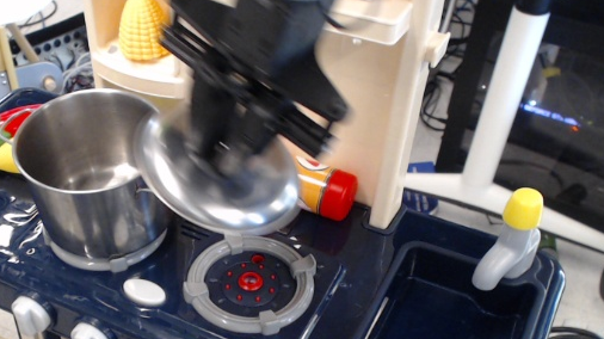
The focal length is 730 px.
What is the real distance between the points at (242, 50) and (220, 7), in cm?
3.6
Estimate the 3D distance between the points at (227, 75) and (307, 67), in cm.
3.9
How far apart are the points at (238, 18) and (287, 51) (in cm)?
2.5
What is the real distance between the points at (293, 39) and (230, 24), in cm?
2.8
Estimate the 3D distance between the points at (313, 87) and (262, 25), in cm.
3.8
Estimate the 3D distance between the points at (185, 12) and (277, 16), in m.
0.06
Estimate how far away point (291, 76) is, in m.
0.33
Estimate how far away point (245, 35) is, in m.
0.31
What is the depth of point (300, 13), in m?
0.30
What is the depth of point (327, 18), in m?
0.33
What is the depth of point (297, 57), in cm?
33.4
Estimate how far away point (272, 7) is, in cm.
29.7
